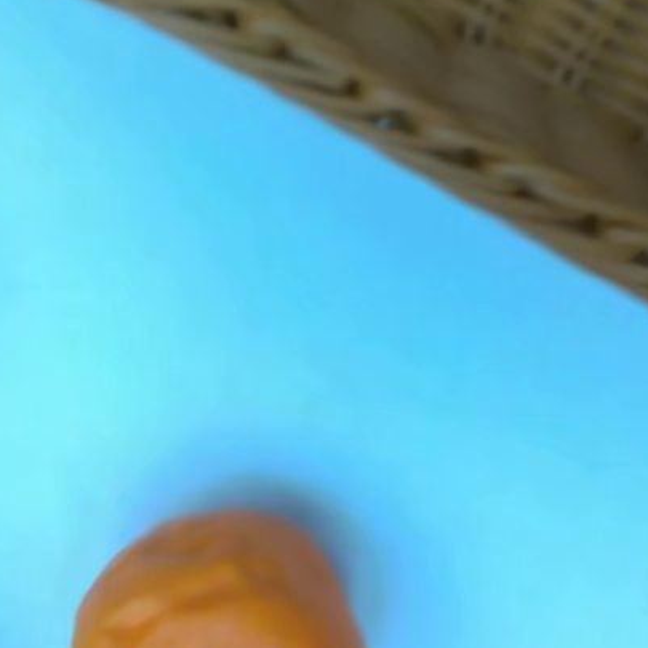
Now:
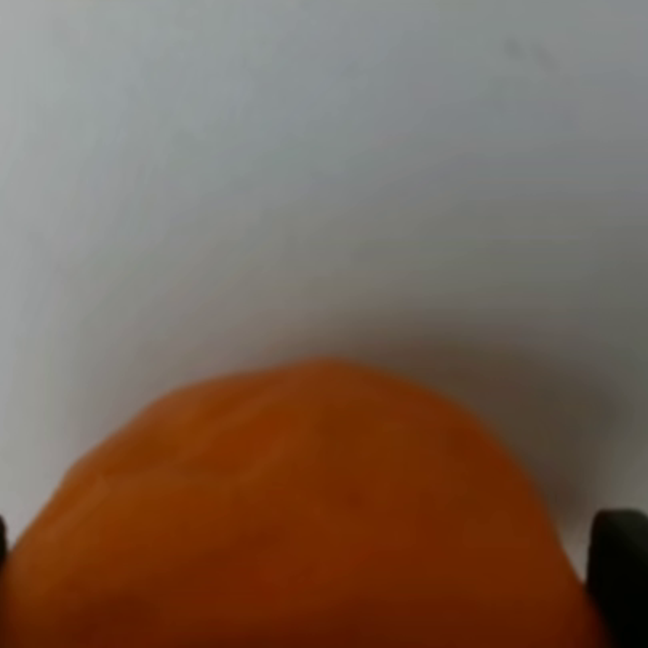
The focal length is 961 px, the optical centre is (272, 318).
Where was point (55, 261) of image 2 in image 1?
[85, 446]
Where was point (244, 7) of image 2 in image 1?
[194, 330]
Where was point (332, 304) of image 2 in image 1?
[229, 476]
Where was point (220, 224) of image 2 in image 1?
[174, 432]
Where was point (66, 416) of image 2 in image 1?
[81, 530]
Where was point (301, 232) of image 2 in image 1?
[216, 438]
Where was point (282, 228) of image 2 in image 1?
[206, 435]
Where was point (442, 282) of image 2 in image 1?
[286, 467]
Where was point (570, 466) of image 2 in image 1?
[349, 567]
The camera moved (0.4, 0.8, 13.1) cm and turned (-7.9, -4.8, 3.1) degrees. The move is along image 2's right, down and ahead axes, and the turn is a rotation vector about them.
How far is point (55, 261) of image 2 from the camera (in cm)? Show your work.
Match in image 1: (85, 446)
Lens distortion: small
Corrected for the turn = (85, 446) rotated by (7.9, 4.8, -3.1) degrees = (172, 320)
Shift in x = 172 - 55 = 117 px
Pixels from centre = 172 - 272 = -100 px
Depth = (focal length · move right - pixels from centre · move ahead) / shift = (961 · 0.4 - (-100) · 13.1) / 117 = (384.4 - (-1310)) / 117 = 1694.4 / 117 = 14.5 cm
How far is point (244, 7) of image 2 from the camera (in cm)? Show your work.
Match in image 1: (194, 330)
Lens distortion: small
Corrected for the turn = (194, 330) rotated by (7.9, 4.8, -3.1) degrees = (272, 199)
Shift in y = 199 - 7 = 192 px
Pixels from centre = 199 - 318 = -119 px
Depth = (focal length · move down - pixels from centre · move ahead) / shift = (961 · 0.8 - (-119) · 13.1) / 192 = (768.8 - (-1558.9)) / 192 = 2327.7 / 192 = 12.1 cm
